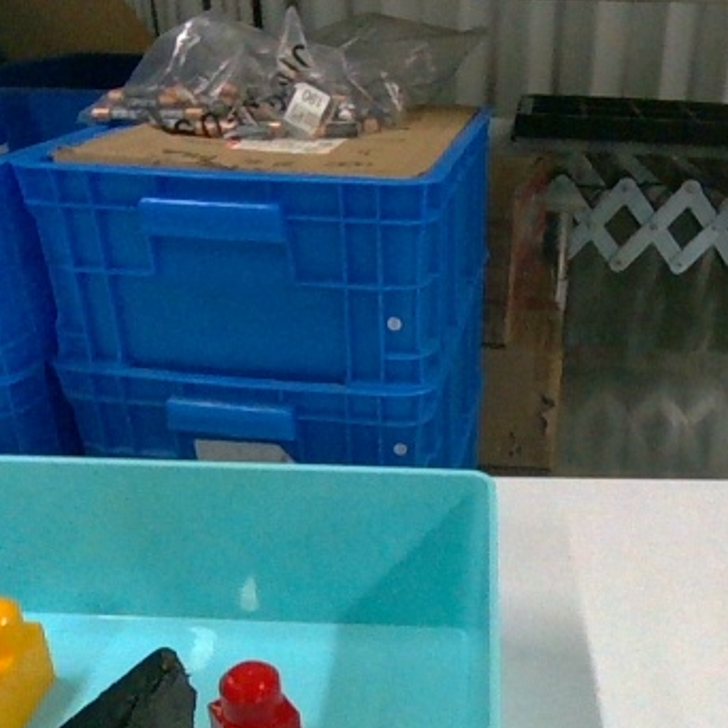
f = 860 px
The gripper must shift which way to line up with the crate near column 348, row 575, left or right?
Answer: Left.
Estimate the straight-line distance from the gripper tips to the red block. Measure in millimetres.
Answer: 298 mm.
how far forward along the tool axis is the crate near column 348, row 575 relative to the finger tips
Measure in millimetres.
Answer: 299 mm.
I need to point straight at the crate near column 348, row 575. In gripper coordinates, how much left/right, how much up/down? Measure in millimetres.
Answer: Left by 76 mm, then down by 223 mm.
